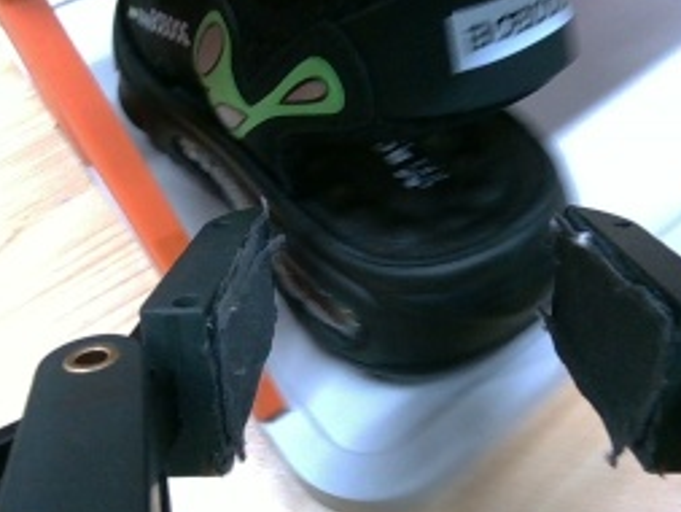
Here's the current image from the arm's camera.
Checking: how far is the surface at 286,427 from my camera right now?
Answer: It's 12.8cm away.
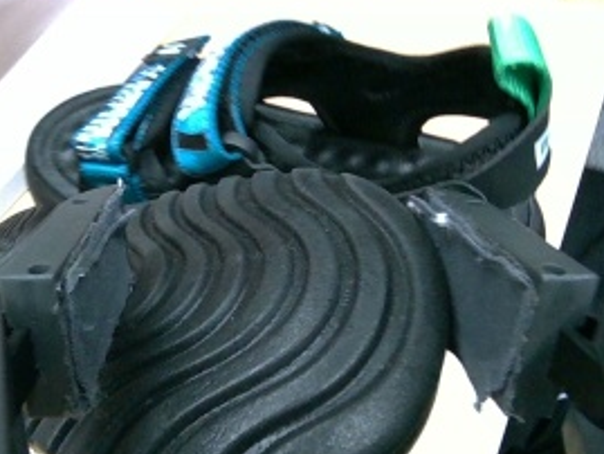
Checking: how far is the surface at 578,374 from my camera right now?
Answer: It's 7.3cm away.
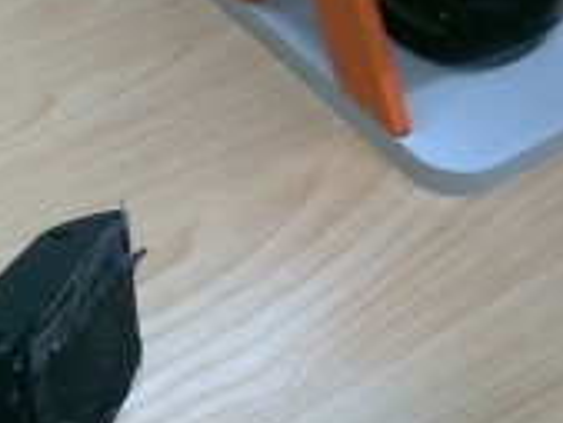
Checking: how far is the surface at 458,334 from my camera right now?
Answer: It's 22.2cm away.
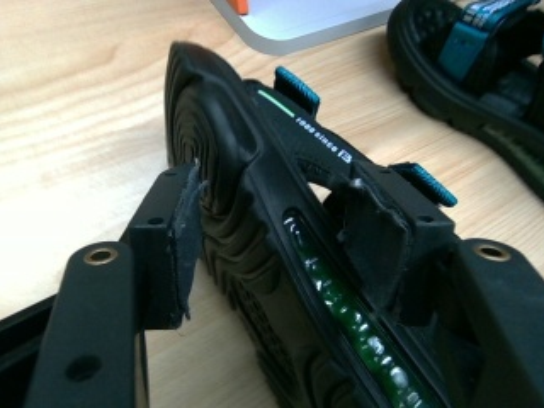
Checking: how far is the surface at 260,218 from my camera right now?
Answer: It's 9.8cm away.
